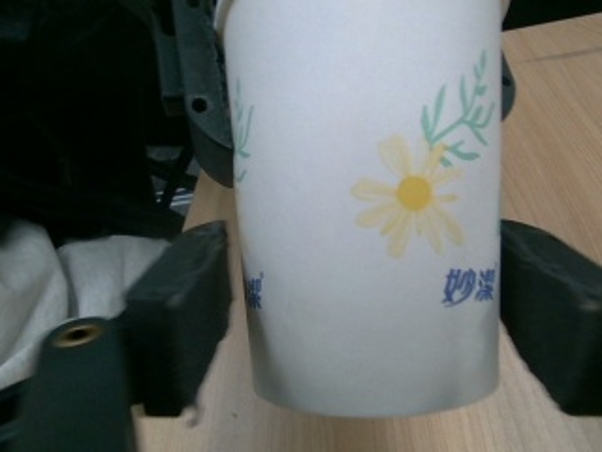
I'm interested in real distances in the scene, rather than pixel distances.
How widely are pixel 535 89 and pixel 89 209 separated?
38.4 centimetres

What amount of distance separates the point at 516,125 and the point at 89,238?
0.354m

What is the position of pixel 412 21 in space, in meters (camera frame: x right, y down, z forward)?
(0.019, -0.035, 0.068)

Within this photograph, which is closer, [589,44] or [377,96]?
[377,96]

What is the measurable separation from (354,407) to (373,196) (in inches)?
1.59

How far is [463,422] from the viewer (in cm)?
18.5

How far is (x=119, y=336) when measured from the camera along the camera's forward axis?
66 mm

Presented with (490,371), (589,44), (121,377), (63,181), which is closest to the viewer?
(121,377)

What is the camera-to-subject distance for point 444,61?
2.71 inches

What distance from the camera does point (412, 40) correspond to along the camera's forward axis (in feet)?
0.222

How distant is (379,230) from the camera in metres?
0.071

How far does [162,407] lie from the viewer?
0.232 ft

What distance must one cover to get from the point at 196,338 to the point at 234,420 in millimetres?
160

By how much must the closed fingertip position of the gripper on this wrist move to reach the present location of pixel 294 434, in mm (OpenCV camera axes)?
(-19, 94, 89)

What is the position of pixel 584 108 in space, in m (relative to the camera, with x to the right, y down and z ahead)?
(0.228, -0.095, 0.313)

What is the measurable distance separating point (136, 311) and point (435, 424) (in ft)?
0.558

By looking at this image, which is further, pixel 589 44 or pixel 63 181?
pixel 589 44

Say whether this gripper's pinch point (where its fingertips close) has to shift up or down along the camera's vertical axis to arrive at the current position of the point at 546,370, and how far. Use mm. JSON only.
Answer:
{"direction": "down", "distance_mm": 19}

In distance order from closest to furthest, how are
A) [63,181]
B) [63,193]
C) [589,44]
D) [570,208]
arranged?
1. [570,208]
2. [63,193]
3. [63,181]
4. [589,44]

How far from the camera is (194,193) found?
34.8 cm

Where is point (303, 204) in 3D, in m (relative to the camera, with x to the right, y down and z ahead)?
(0.001, -0.004, 0.074)

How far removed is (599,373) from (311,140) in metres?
0.063

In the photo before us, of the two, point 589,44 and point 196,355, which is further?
point 589,44

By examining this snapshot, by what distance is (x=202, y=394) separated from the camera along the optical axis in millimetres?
225

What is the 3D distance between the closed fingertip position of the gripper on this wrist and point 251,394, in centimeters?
14.1

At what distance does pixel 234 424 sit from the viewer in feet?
0.691

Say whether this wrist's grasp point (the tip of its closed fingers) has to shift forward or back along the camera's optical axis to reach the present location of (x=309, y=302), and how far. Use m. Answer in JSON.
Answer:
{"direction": "back", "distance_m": 0.035}
